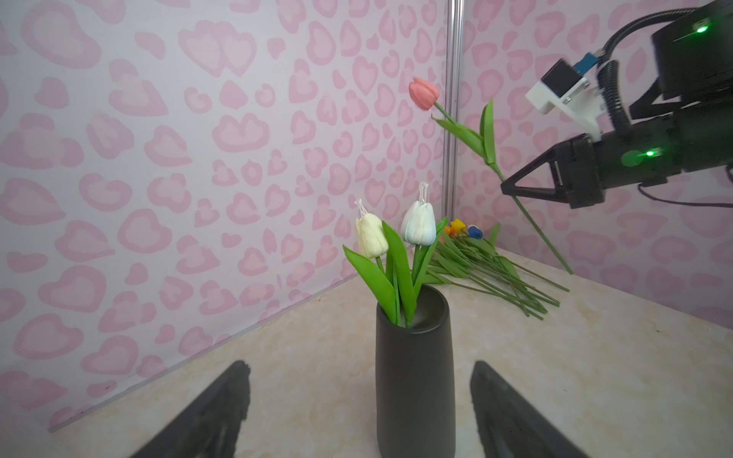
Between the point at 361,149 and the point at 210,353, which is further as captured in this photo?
the point at 361,149

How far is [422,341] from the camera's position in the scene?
226mm

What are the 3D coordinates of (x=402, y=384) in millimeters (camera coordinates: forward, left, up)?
(245, -44, -140)

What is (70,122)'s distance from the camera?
1.178 feet

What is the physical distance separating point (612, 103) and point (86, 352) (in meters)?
0.782

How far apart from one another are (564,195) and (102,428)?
71.8cm

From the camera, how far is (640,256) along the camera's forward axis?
0.547 metres

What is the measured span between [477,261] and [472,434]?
1.322 feet

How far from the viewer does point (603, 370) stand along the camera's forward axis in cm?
39.3

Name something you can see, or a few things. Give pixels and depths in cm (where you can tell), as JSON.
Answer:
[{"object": "vase", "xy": [414, 377], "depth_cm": 23.9}, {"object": "pink tulip", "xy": [424, 92]}]

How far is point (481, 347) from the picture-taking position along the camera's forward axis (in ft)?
1.484

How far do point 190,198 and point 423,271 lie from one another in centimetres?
42.7

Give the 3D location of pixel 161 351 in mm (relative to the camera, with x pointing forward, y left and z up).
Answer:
(492, 375, -220)

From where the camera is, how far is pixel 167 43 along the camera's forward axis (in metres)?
0.397

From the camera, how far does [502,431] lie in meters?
0.075

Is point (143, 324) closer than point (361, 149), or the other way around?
point (143, 324)

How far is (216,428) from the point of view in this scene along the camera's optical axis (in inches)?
2.94

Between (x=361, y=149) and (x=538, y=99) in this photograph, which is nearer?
(x=538, y=99)
